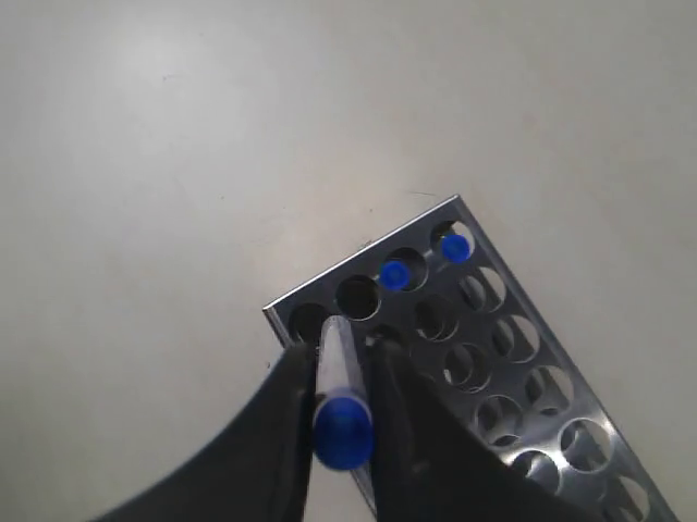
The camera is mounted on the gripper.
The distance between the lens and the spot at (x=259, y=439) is 78 millimetres.
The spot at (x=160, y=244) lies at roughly 346 millimetres from the camera.
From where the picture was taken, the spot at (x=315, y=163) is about 357 millimetres away.
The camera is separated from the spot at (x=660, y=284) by 334 millimetres.
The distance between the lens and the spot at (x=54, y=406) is 325 millimetres.
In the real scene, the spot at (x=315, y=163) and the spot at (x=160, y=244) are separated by 113 millimetres, point to point.
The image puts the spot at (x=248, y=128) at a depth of 364 millimetres.
